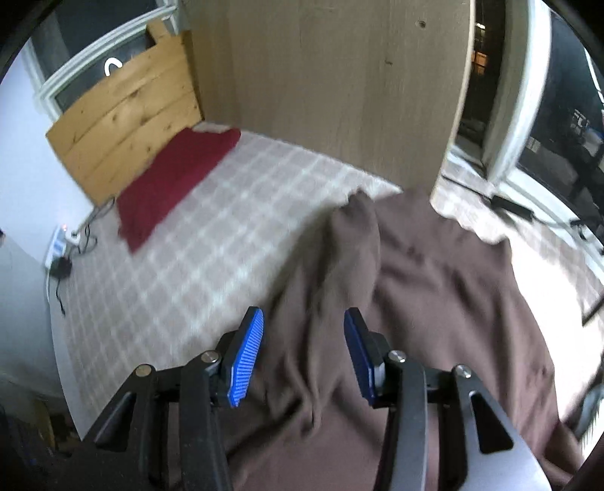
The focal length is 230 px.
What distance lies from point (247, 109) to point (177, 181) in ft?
0.613

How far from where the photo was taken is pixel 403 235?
219mm

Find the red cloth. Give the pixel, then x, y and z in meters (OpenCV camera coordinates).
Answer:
(174,178), at (-0.216, -0.128, 0.341)

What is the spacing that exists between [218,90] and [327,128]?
0.931ft

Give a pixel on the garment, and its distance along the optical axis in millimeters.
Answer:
[434,302], 177 millimeters

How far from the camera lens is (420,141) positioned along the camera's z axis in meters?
0.229

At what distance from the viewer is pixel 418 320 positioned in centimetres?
17.2

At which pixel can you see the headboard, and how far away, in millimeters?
(125, 125), 362 millimeters

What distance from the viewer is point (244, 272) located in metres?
0.235

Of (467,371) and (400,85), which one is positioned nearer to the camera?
(467,371)

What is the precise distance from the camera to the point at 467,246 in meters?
0.197

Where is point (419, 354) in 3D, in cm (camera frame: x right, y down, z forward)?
(9.8, 8.4, 15.6)

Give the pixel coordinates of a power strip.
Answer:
(60,242)

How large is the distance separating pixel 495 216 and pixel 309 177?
0.828ft

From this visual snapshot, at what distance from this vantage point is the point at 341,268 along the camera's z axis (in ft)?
0.690

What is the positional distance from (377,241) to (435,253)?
0.062 m

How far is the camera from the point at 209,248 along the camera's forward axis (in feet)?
0.863

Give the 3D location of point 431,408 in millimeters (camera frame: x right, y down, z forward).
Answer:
(104, 123, 129)

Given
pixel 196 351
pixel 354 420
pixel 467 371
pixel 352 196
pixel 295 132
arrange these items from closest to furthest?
pixel 467 371, pixel 354 420, pixel 196 351, pixel 352 196, pixel 295 132

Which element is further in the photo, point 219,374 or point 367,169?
point 367,169

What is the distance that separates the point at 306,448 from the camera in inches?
5.19
